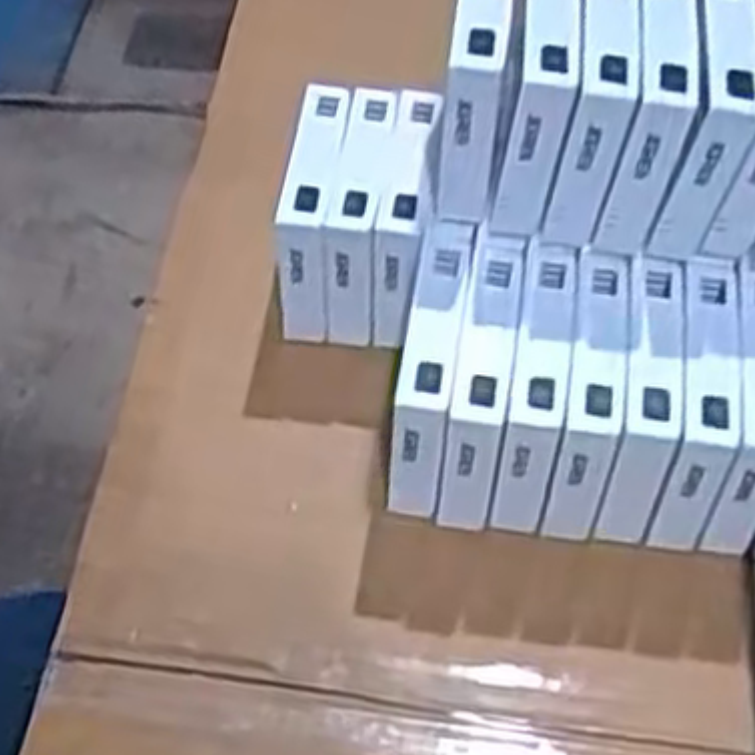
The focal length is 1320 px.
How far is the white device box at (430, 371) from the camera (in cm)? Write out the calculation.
Opposite edges: (448, 222), (404, 516)
Actual span ≈ 12.6 cm
Apparent span = √((448 - 404)² + (516 - 222)²) = 297 px
Depth = focal length · actual span / apparent span = 1320 · 12.6 / 297 = 56.0 cm
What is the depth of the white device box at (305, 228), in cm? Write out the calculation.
Opposite edges: (320, 83), (292, 341)
Actual span ≈ 12.1 cm
Apparent span = √((320 - 292)² + (341 - 83)²) = 260 px
Depth = focal length · actual span / apparent span = 1320 · 12.1 / 260 = 61.4 cm
